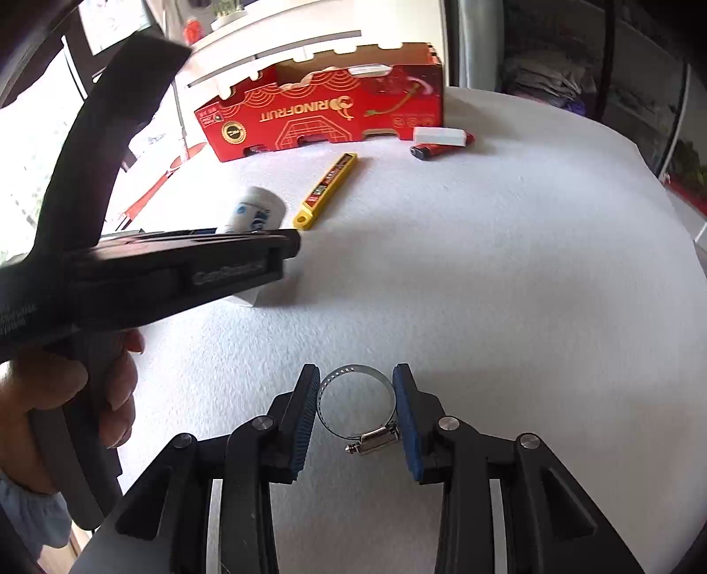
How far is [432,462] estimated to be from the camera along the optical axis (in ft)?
0.205

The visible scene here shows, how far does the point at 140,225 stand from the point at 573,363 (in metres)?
0.460

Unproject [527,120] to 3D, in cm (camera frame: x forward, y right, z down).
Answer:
(25.7, 23.6, -25.1)

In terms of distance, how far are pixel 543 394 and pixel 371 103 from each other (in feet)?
0.906

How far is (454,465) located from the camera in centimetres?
5.7

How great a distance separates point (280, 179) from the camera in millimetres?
243

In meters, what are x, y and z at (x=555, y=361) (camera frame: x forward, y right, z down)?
(0.117, 0.108, 0.032)

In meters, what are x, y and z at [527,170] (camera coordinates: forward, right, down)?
(0.199, 0.162, -0.125)

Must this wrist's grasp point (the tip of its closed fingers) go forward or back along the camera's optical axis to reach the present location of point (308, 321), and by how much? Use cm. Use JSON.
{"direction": "forward", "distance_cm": 2.5}

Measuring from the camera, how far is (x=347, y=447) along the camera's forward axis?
11.5cm

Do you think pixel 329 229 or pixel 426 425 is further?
pixel 329 229

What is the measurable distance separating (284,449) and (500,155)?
290mm

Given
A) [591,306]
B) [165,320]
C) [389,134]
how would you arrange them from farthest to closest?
[389,134]
[165,320]
[591,306]

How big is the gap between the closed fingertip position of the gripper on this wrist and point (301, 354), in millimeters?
36

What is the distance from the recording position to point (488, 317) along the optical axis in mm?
137

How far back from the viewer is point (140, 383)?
15.0 cm

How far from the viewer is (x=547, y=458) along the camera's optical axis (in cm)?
5.2

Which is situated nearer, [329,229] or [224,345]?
[224,345]

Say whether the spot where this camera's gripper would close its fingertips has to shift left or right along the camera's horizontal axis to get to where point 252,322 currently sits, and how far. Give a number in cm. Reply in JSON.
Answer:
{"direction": "left", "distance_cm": 6.5}

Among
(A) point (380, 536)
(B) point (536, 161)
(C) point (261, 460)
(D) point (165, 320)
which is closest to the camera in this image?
(C) point (261, 460)

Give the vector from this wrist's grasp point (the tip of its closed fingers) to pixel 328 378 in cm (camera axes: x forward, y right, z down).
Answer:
(0.2, -1.5, 0.1)

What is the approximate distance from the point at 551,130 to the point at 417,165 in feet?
0.771

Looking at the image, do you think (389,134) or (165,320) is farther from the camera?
(389,134)

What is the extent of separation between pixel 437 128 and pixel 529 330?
204 mm

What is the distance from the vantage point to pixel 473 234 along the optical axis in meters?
0.168

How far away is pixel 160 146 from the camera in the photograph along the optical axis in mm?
1086

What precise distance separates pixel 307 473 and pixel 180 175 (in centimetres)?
42.4
